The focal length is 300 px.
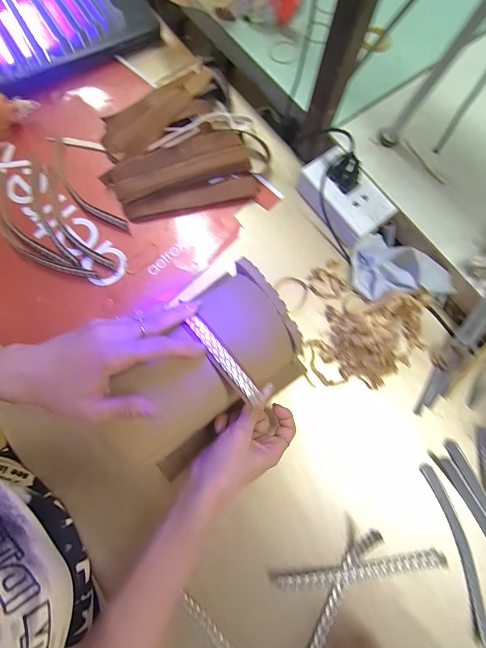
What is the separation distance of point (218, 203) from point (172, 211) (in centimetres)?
6.5

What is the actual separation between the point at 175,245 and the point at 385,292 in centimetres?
28.6

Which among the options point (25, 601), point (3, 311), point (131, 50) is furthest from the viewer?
point (131, 50)

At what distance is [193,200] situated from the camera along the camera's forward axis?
421mm

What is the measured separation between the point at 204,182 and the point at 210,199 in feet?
0.080

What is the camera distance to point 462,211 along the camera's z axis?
0.408m

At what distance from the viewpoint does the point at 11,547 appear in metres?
0.200

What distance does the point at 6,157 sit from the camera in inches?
17.11

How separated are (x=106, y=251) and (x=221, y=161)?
0.647 feet

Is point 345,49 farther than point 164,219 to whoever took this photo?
No

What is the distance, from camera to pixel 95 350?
0.786 feet

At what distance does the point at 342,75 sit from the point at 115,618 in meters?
0.570

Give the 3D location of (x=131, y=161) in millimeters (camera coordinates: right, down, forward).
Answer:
(-147, -216, 402)

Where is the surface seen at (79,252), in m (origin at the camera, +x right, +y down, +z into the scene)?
(-0.221, -0.097, 0.410)

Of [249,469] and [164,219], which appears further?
[164,219]

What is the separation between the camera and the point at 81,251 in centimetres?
41.1

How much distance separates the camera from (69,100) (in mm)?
465

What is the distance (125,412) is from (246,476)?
0.131 m

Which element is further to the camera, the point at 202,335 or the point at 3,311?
the point at 3,311

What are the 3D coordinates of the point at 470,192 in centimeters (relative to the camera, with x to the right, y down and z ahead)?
(30.9, -17.9, 41.2)

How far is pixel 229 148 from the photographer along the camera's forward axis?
41.1cm

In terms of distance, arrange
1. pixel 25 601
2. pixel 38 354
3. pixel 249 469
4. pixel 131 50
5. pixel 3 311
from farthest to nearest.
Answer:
pixel 131 50, pixel 3 311, pixel 249 469, pixel 38 354, pixel 25 601

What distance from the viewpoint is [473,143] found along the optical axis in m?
0.421
